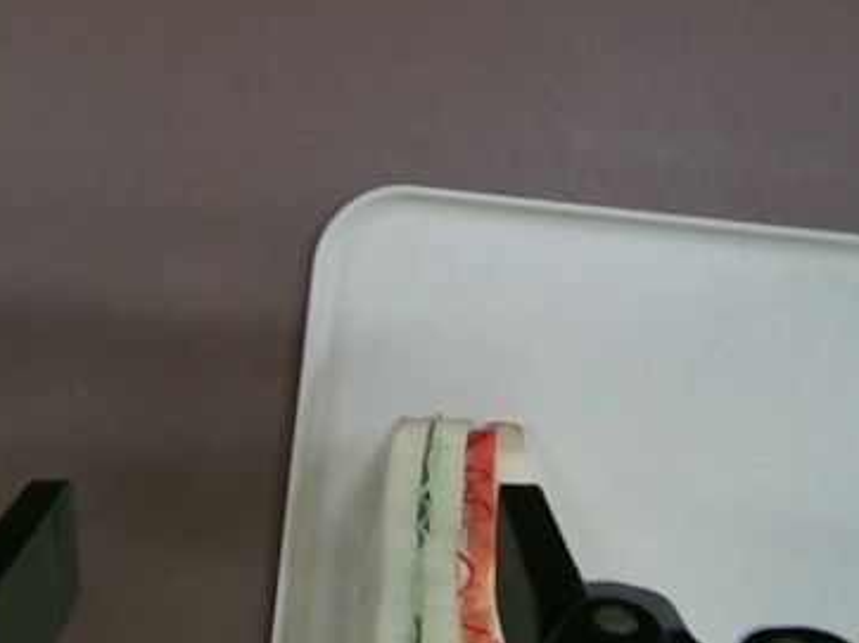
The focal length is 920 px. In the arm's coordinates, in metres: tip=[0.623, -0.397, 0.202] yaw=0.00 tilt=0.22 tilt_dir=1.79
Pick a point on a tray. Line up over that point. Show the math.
Tray: pixel (826, 418)
Going straight down, the gripper lands at: (350, 379)
Error right in the image ≈ 0.182 m
Error up in the image ≈ -0.017 m
Image right, in the arm's axes = (cos(yaw), sin(yaw)) = (cos(0.00), sin(0.00)) = (1.000, 0.000)
Image up, in the arm's axes = (-sin(yaw), cos(yaw)) = (0.000, 1.000)
Move = error right · image right + error up · image up = 0.182 · (1.000, 0.000) + (-0.017) · (0.000, 1.000) = (0.182, -0.017) m
New position = tip + move = (0.623, -0.397) + (0.182, -0.017) = (0.805, -0.414) m
Length of the move = √(0.182² + (-0.017)²) = 0.183 m
Lined up to begin with (within 0.02 m)? 0.183 ≥ 0.02, so no
